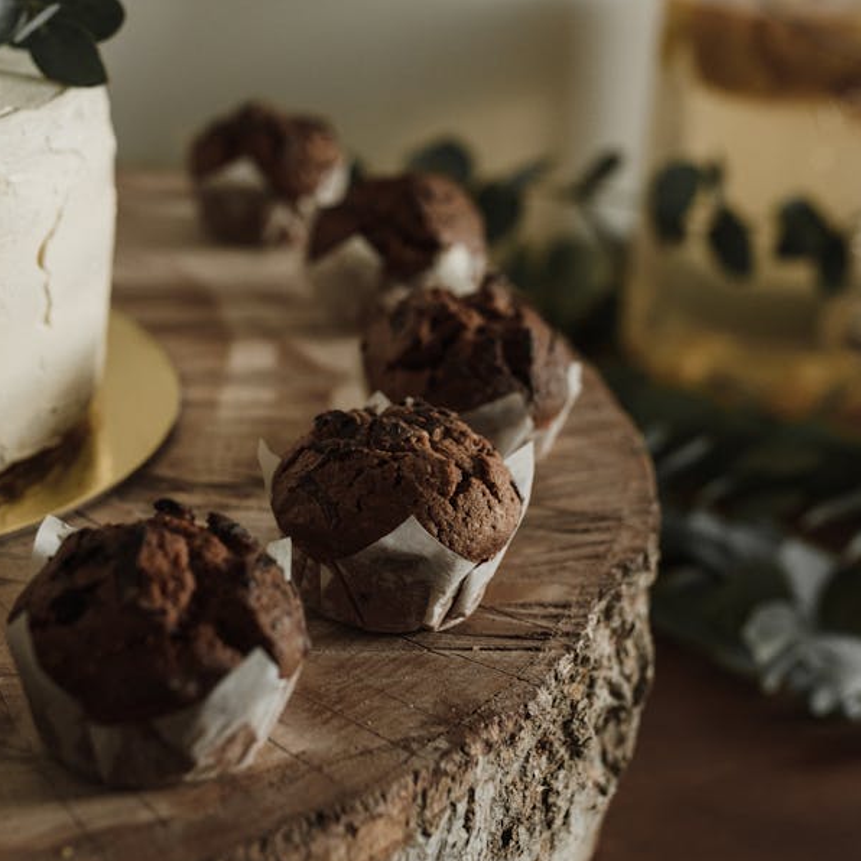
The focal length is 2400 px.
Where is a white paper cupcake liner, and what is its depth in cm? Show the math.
Pixel: (159, 737)
Edges: (20, 675), (260, 743)
Span in pixels = sqrt((260 - 20)^2 + (743 - 675)^2) = 249 px
Real span ≈ 5.6 cm
Depth = focal length * real span / span in pixels = 2400 * 5.6 / 249 = 54.0 cm
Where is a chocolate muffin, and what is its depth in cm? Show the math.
Pixel: (156, 649)
Edges: (26, 694), (296, 600)
Span in pixels = sqrt((296 - 26)^2 + (694 - 600)^2) = 286 px
Real span ≈ 6.4 cm
Depth = focal length * real span / span in pixels = 2400 * 6.4 / 286 = 53.7 cm
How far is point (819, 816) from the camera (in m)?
0.708
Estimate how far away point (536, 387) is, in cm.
65.6
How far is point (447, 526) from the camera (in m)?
0.590
